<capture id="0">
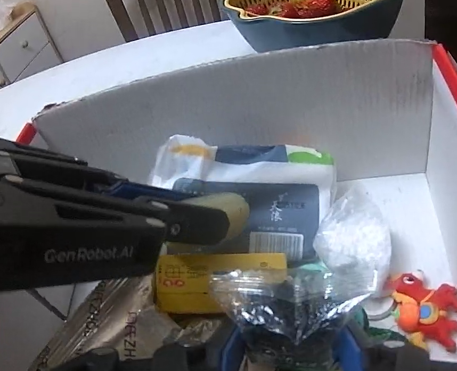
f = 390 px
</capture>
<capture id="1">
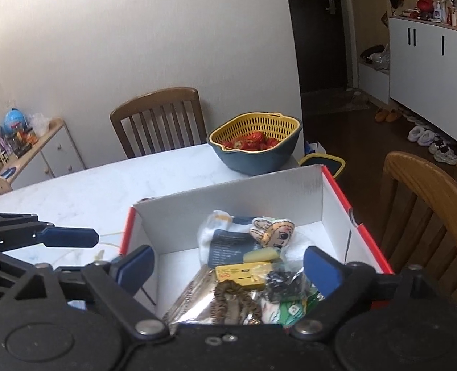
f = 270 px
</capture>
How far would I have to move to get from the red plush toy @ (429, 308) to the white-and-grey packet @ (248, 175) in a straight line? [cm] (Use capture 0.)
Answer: 12.9
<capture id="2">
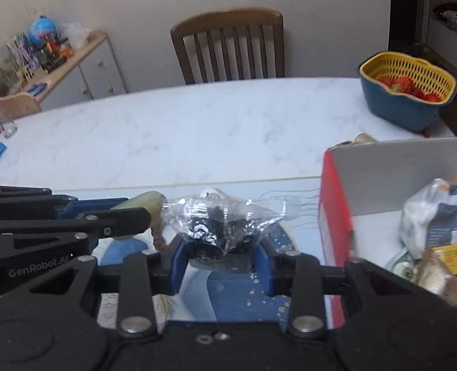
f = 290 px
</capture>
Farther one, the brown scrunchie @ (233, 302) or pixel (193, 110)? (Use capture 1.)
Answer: pixel (193, 110)
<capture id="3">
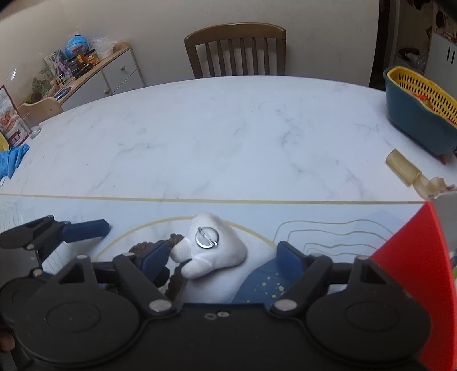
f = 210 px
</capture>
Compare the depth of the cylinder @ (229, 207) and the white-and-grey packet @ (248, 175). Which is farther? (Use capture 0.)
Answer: white-and-grey packet
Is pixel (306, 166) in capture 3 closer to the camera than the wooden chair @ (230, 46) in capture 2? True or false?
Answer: True
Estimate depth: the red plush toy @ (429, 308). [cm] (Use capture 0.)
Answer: 18.6
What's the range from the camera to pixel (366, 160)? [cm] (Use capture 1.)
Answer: 178.7
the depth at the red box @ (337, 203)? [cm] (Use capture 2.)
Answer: 22.9
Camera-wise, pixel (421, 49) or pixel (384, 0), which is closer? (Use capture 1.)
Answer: pixel (421, 49)
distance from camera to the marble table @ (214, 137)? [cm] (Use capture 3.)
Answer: 28.0
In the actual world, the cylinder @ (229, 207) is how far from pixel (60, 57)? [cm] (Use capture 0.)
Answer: 144.8
